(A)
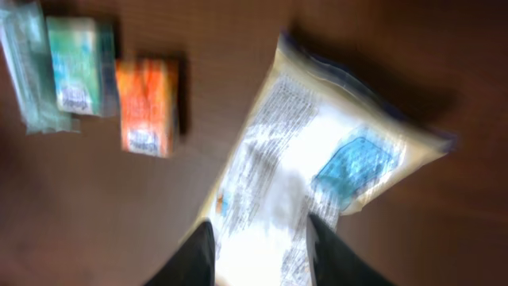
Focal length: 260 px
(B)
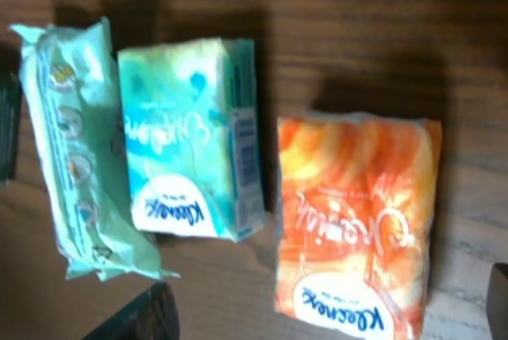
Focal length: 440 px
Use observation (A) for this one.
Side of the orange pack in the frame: left.
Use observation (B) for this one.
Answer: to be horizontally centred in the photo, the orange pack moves left.
